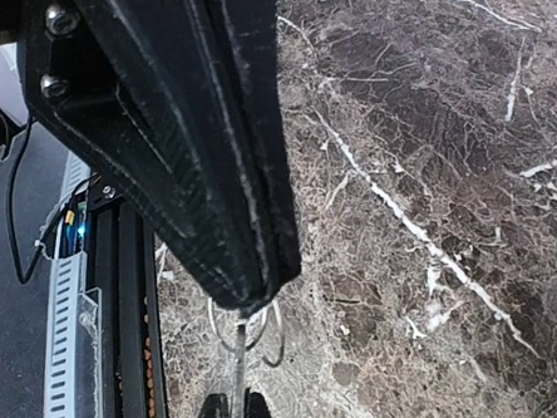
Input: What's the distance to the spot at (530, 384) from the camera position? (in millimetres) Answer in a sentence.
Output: In this image, the depth of the spot at (530, 384) is roughly 208 millimetres.
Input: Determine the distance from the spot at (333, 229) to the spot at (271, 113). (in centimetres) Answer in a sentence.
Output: In the real scene, the spot at (333, 229) and the spot at (271, 113) are separated by 25.3 centimetres, point to point.
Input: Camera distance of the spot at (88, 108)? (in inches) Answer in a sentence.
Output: The distance between the lens and the spot at (88, 108) is 3.5 inches.
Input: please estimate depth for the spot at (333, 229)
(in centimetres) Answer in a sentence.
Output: From the lens, the spot at (333, 229) is about 31.9 centimetres away.
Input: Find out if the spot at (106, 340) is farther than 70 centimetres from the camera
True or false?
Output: false
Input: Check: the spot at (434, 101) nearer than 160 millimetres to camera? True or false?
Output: false
